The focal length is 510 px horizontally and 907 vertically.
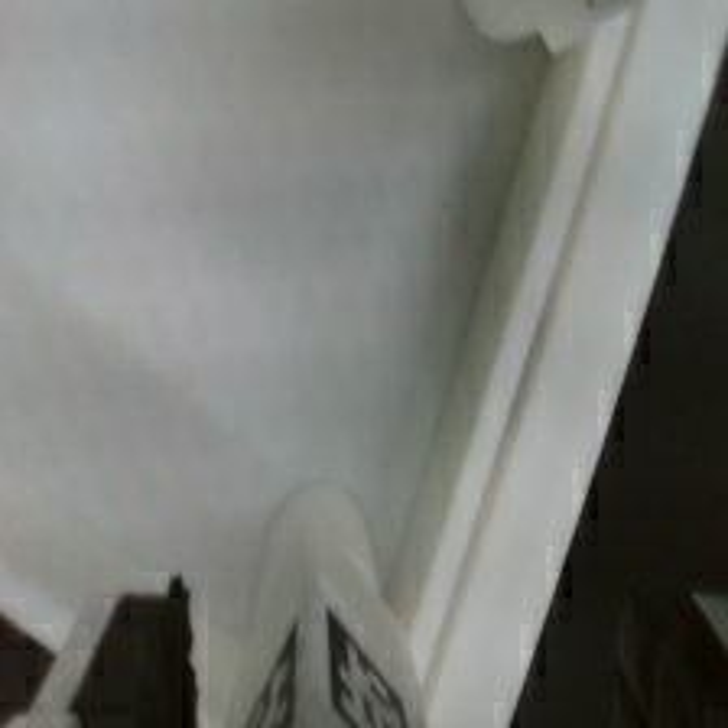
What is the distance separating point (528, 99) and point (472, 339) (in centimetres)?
4.0

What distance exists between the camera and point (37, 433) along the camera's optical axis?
13.6 centimetres

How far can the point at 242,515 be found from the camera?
0.14m

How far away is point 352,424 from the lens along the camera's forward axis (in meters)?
0.15

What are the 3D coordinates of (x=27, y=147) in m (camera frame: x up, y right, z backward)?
(0.030, -0.086, -0.130)

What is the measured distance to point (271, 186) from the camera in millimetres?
137

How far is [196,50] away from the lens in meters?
0.13

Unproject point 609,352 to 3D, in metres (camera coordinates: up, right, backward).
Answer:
(0.001, 0.058, -0.125)

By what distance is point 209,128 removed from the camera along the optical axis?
13.4 centimetres

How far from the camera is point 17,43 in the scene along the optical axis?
0.13m

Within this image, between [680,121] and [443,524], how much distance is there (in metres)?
0.08

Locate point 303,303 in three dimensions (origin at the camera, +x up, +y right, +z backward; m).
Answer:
(0.008, -0.018, -0.141)

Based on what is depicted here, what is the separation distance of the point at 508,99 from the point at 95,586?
0.13 m

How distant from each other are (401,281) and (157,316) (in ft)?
0.22

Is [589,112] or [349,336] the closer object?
[589,112]

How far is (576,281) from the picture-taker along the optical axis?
0.403ft

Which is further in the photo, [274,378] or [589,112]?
[274,378]

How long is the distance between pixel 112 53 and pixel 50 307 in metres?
0.04

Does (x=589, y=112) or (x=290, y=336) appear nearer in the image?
(x=589, y=112)

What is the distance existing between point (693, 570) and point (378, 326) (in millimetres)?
111

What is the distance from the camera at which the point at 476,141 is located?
0.466ft
